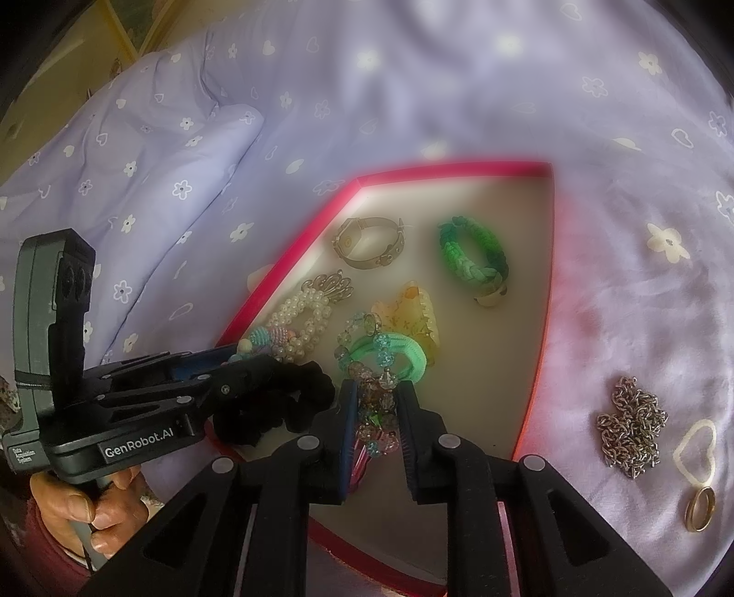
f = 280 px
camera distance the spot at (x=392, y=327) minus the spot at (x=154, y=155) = -34.2 centimetres
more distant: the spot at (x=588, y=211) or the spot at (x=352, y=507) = the spot at (x=588, y=211)
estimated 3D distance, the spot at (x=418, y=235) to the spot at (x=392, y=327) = 10.9 centimetres
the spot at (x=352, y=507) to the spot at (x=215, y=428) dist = 10.1 centimetres
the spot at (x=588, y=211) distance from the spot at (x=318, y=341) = 22.9 centimetres
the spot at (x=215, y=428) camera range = 15.0 centimetres
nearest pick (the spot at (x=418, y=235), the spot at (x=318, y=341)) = the spot at (x=318, y=341)
